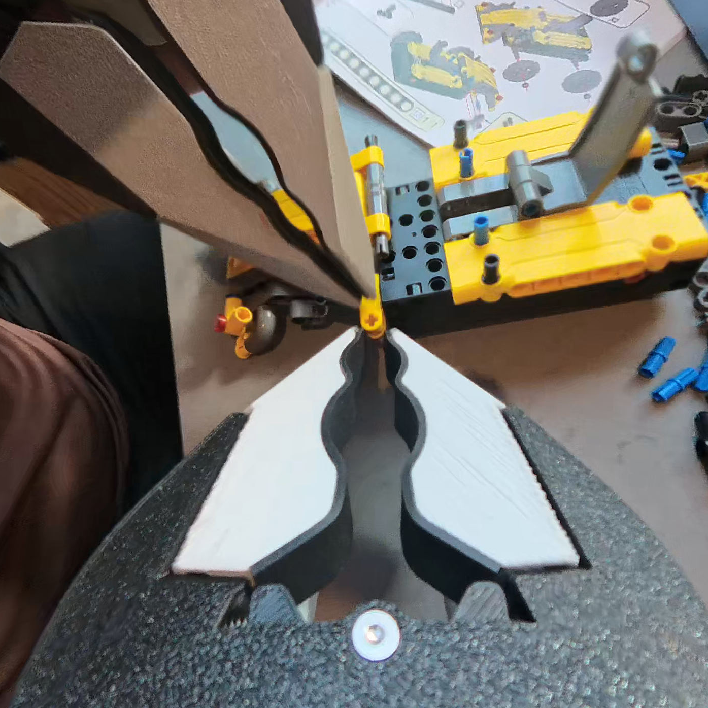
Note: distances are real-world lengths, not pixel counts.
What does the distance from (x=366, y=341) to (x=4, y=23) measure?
0.372ft

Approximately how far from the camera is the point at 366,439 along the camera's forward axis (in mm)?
157

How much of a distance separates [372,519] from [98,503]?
0.797ft

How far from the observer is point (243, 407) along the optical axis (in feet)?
0.582

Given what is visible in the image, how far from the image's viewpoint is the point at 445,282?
13.5cm

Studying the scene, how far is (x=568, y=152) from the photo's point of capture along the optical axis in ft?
0.435

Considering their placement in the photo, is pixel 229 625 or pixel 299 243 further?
pixel 299 243

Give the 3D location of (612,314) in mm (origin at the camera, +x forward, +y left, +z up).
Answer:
(148, -97, 14)

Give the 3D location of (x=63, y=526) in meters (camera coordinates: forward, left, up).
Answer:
(0.268, 0.184, -0.111)

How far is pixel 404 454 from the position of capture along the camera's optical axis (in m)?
0.150

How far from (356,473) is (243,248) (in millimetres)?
88

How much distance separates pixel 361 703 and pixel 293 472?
0.041 metres

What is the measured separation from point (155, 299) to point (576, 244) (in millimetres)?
357

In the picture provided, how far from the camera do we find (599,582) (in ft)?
0.189

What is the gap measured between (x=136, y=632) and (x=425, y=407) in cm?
6.6

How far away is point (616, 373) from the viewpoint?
0.459ft

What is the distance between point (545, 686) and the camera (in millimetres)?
44

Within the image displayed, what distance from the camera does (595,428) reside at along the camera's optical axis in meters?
0.136

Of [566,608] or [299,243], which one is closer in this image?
[566,608]

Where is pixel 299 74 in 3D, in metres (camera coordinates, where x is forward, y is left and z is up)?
(0.102, 0.013, 0.066)
